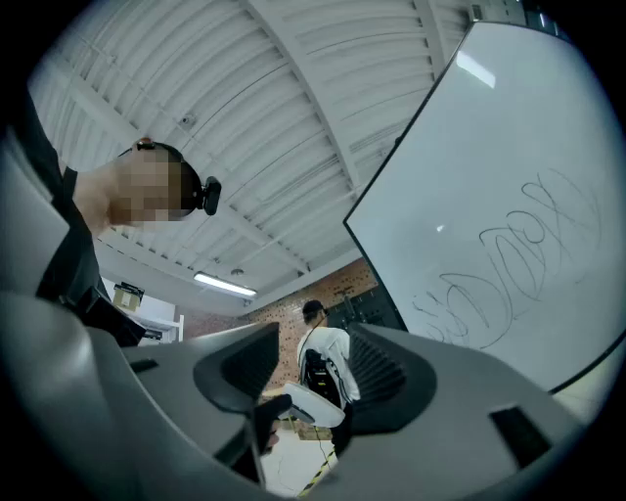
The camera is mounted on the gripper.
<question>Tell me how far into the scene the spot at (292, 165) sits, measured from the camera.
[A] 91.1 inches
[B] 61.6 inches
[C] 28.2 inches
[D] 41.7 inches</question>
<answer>B</answer>
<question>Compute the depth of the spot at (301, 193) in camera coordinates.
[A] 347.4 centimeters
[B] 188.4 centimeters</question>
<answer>B</answer>
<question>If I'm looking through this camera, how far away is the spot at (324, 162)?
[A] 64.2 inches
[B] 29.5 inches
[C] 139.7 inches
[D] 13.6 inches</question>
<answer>A</answer>
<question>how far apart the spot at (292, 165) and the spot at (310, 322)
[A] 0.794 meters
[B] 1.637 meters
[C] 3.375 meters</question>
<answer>B</answer>
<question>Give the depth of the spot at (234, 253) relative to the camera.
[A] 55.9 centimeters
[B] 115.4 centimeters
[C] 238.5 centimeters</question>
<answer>C</answer>
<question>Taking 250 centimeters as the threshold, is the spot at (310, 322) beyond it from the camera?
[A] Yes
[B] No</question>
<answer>B</answer>
